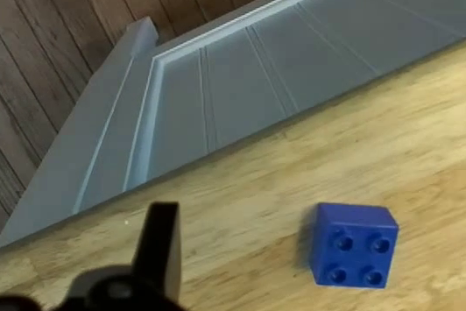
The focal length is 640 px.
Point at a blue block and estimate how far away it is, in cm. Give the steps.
Pixel: (356, 228)
Endpoints: (351, 287), (357, 205)
Span in pixels = sqrt((357 - 351)^2 + (287 - 205)^2) = 82 px
Physical span ≈ 3.6 cm
Distance = focal length * physical span / span in pixels = 640 * 3.6 / 82 = 28.1 cm
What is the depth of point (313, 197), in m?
0.28
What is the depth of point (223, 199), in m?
0.28
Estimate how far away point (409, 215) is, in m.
0.29
